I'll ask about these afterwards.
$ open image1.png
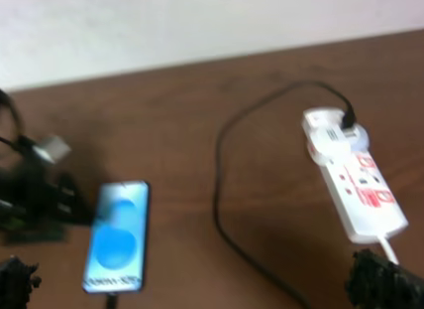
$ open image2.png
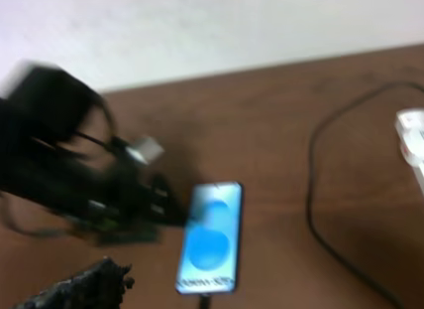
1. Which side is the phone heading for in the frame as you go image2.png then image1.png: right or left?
left
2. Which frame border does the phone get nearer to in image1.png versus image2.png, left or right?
left
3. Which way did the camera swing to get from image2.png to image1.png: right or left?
right
